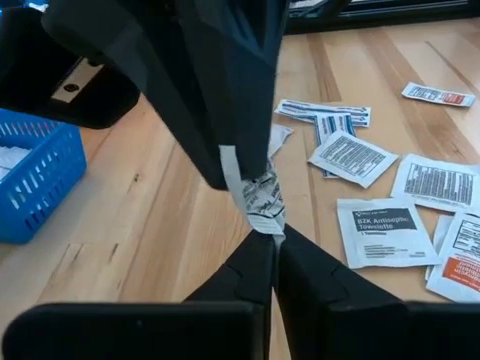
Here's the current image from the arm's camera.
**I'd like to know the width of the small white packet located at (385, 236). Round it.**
About 0.05 meters

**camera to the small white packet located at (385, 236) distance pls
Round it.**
About 0.21 meters

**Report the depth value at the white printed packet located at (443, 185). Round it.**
About 0.23 meters

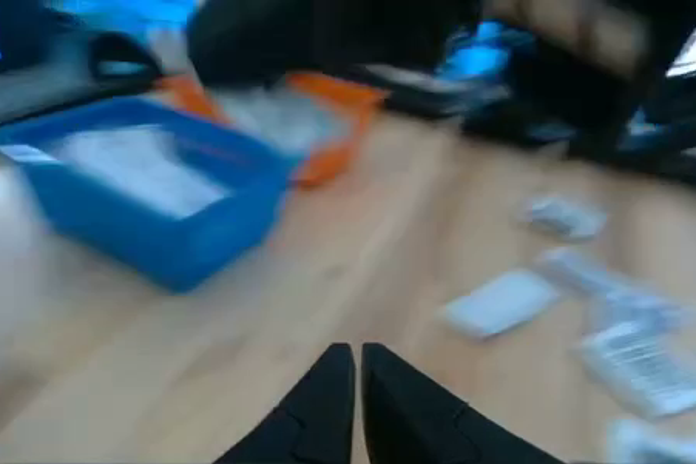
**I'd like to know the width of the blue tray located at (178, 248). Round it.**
About 0.17 meters

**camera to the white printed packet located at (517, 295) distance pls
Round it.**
About 0.32 meters

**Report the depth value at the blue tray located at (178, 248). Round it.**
About 0.26 meters

